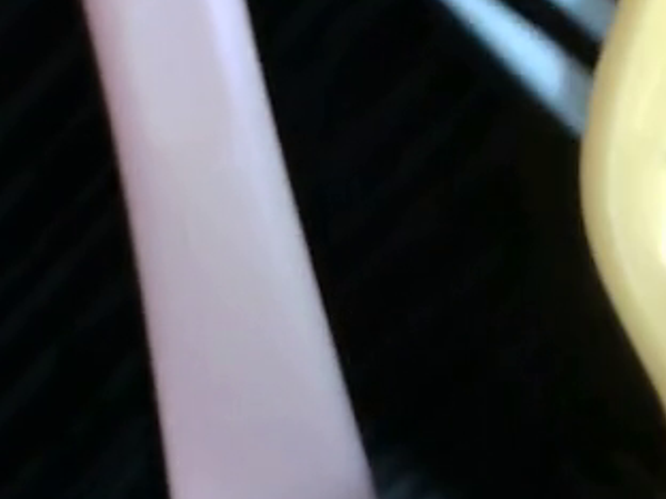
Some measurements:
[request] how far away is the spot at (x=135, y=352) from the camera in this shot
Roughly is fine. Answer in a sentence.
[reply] The picture puts the spot at (x=135, y=352) at a depth of 14 cm.
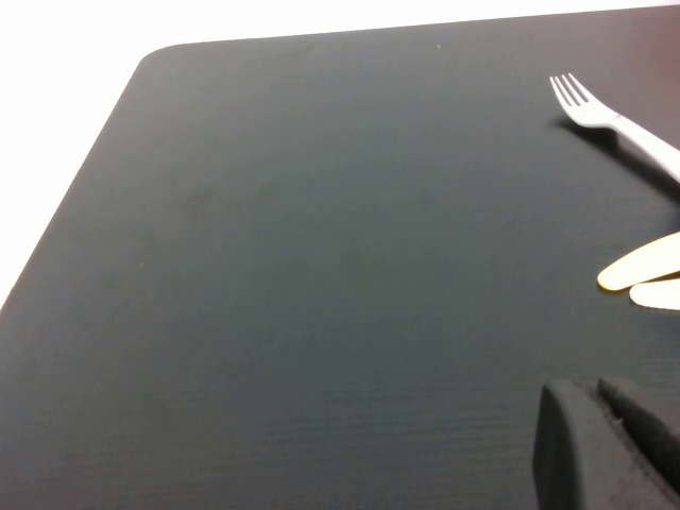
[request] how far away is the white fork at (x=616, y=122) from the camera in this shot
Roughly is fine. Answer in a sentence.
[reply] The picture puts the white fork at (x=616, y=122) at a depth of 38 cm.
